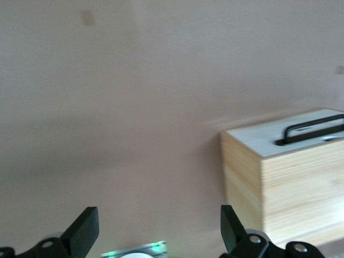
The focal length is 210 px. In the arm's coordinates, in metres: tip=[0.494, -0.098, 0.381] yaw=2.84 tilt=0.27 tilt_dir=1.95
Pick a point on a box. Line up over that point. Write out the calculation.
Box: pixel (290, 183)
Spot straight below the gripper: (142, 111)
Offset right in the image ≈ 0.280 m
Offset up in the image ≈ -0.118 m
Image right, in the arm's axes = (cos(yaw), sin(yaw)) = (cos(2.84), sin(2.84)) = (-0.955, 0.297)
Image up, in the arm's axes = (-sin(yaw), cos(yaw)) = (-0.297, -0.955)
Move = offset right · image right + offset up · image up = 0.280 · (-0.955, 0.297) + (-0.118) · (-0.297, -0.955) = (-0.232, 0.196) m
Goal = tip + move = (0.494, -0.098) + (-0.232, 0.196) = (0.262, 0.098) m
Distance to move = √((-0.232)² + 0.196²) = 0.304 m
Lined up to begin with (within 0.02 m)? 0.304 ≥ 0.02, so no
